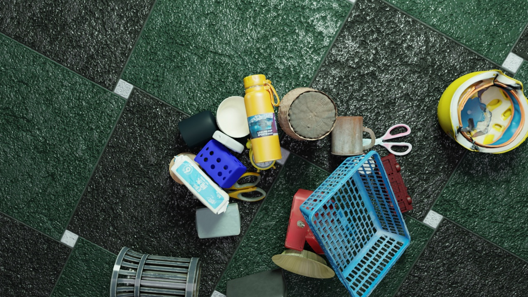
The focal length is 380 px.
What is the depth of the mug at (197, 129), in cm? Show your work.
Opposite edges: (181, 136), (215, 121)
Actual size parallel to the image plane ~ 10.7 cm
Apparent size = sqrt((215 - 181)**2 + (136 - 121)**2) = 37 px
Distance = focal length * actual size / apparent size = 380 * 10.7 / 37 = 109.9 cm
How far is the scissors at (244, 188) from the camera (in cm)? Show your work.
Opposite edges: (227, 191), (265, 191)
Actual size parallel to the image plane ~ 11.3 cm
Apparent size = 265 - 227 = 38 px
Distance = focal length * actual size / apparent size = 380 * 11.3 / 38 = 113.0 cm
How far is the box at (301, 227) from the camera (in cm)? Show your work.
Opposite edges: (310, 190), (300, 251)
Actual size parallel to the image plane ~ 17.6 cm
Apparent size = sqrt((310 - 300)**2 + (251 - 190)**2) = 62 px
Distance = focal length * actual size / apparent size = 380 * 17.6 / 62 = 107.9 cm
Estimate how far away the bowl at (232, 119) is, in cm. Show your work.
Opposite edges: (234, 96), (234, 138)
Actual size parallel to the image plane ~ 11.9 cm
Apparent size = 138 - 96 = 42 px
Distance = focal length * actual size / apparent size = 380 * 11.9 / 42 = 107.7 cm
